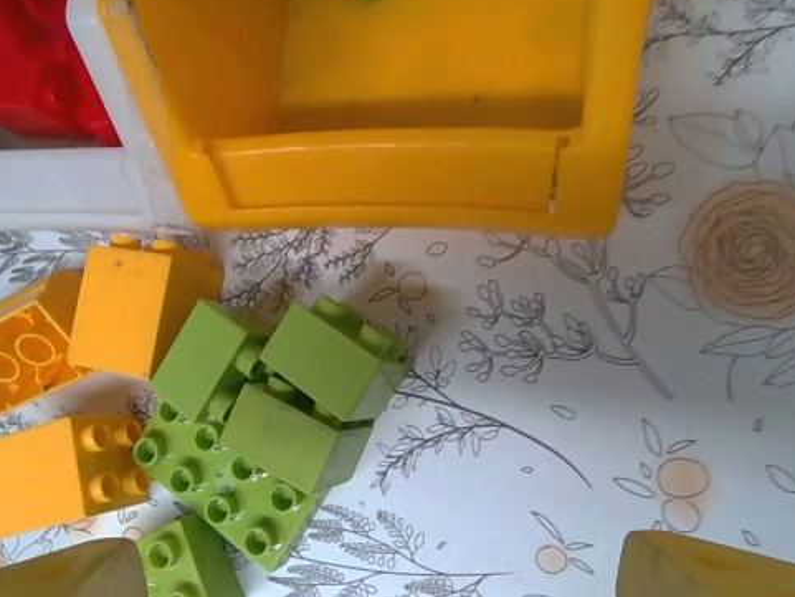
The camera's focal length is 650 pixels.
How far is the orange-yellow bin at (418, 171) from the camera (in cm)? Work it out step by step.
True size ~ 11.9 cm
Opposite edges: (128, 80), (638, 80)
Size in the image = 638 - 128 = 510 px
Depth = focal length * true size / size in the image = 650 * 11.9 / 510 = 15.2 cm
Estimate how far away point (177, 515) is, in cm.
21.9
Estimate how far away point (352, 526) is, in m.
0.200
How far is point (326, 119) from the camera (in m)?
0.213
